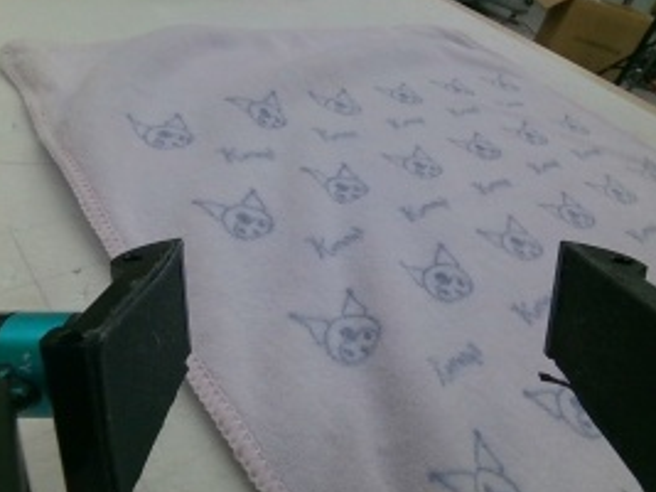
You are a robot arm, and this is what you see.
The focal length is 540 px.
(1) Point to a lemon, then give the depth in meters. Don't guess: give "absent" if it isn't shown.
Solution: absent
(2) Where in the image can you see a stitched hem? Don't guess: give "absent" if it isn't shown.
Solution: <219, 402>
